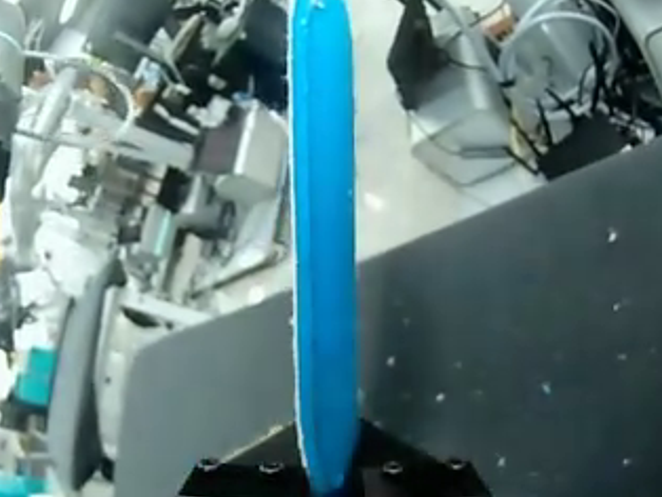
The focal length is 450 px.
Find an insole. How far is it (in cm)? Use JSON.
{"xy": [323, 232], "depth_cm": 7.8}
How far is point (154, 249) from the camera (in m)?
3.08
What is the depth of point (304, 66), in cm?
7.3
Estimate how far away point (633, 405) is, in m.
0.13
